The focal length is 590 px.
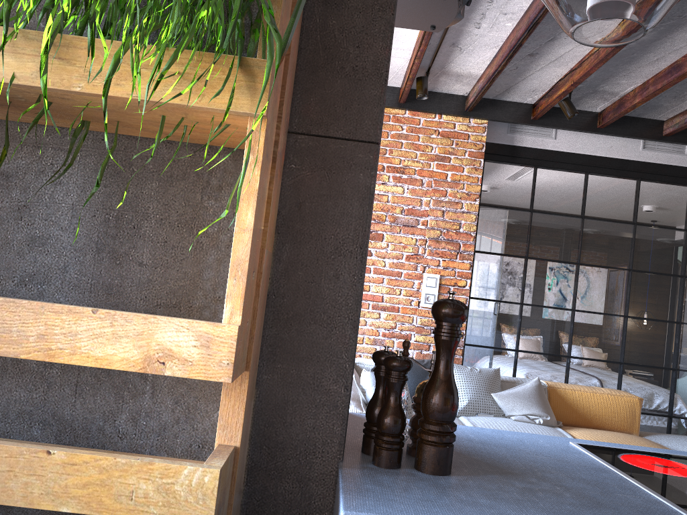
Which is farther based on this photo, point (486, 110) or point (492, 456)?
point (486, 110)

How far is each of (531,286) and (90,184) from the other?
4.30m

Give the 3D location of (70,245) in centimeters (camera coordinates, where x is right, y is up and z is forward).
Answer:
(-43, 3, 93)

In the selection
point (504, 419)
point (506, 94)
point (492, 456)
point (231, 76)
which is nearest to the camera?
point (231, 76)

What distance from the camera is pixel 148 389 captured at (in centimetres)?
92

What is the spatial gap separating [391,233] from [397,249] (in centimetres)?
13

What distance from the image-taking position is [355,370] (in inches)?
156

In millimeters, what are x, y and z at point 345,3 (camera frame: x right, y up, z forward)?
(3, 413, 954)

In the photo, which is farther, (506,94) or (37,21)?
(506,94)

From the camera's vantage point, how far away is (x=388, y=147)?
4.60 meters

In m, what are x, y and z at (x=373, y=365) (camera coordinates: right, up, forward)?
(0.21, -0.73, 4.20)

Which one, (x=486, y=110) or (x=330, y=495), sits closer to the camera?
(x=330, y=495)

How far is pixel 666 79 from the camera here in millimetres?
3654

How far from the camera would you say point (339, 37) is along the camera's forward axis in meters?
0.95

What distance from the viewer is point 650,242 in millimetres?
4810

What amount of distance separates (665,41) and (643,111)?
1209mm

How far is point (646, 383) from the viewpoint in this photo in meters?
4.75

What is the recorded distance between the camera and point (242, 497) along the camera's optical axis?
2.99 feet

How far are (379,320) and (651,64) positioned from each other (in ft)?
8.14

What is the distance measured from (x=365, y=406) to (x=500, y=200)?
2.66 m

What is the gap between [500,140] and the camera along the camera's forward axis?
480 cm

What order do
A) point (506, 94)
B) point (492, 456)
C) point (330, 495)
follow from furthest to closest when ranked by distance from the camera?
point (506, 94)
point (492, 456)
point (330, 495)

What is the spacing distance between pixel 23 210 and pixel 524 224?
4340 millimetres
